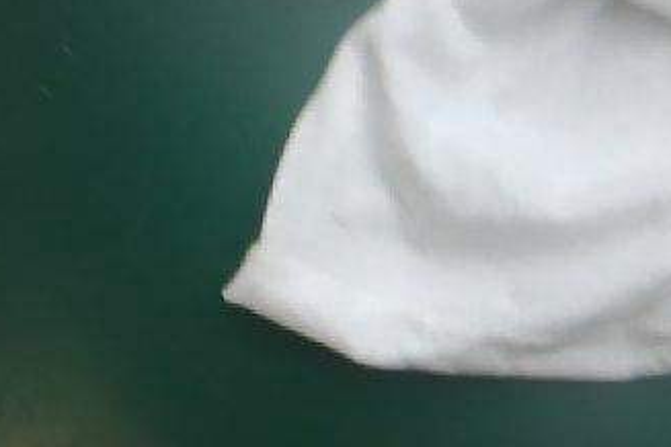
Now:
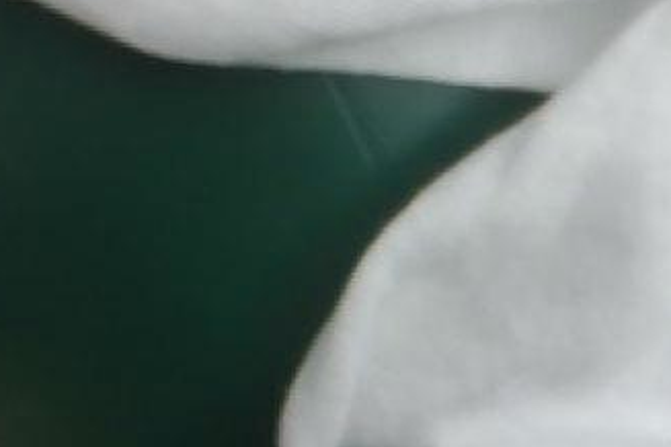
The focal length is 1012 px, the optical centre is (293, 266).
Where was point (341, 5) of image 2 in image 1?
out of view
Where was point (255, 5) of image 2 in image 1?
out of view
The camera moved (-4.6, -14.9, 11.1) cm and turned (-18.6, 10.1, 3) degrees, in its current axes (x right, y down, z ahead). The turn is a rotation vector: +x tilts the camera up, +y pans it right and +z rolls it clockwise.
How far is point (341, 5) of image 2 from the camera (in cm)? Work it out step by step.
In image 1: out of view, so can't triangulate
Depth ≈ 10.7 cm
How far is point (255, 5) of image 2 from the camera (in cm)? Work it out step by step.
In image 1: out of view, so can't triangulate
Depth ≈ 10.6 cm
